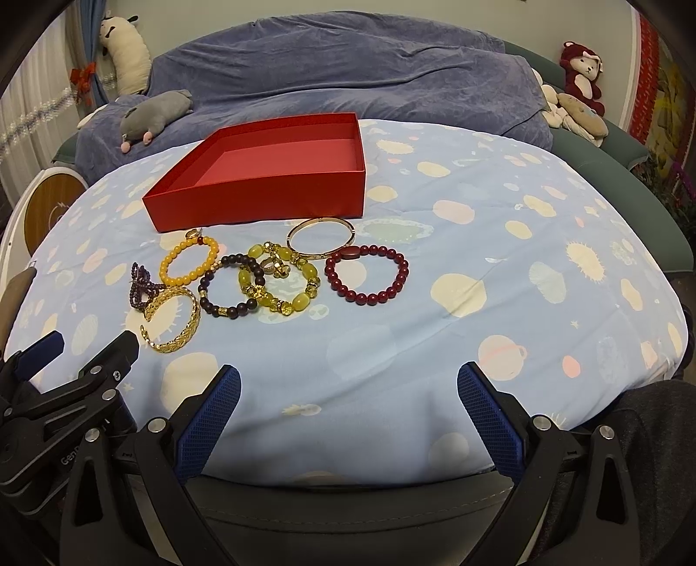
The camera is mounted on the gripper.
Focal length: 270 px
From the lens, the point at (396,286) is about one hundred ninety-six millimetres away.
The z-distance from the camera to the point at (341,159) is three hundred forty-four millimetres.
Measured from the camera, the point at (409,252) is two hundred twenty-three millimetres away.
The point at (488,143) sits four hundred thirty-six millimetres from the camera.
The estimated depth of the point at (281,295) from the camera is one hundred ninety-six millimetres.
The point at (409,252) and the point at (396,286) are forty-three millimetres apart.
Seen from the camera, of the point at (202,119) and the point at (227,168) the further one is the point at (202,119).
